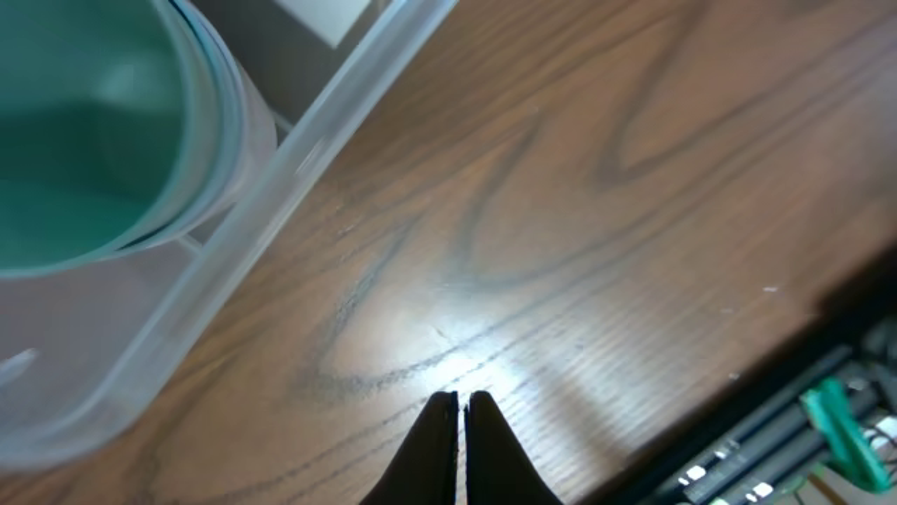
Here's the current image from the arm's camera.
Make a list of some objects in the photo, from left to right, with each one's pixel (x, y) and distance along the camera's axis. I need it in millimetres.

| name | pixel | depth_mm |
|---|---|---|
| white plastic bin | [86, 351] | 219 |
| green plastic object | [827, 406] | 261 |

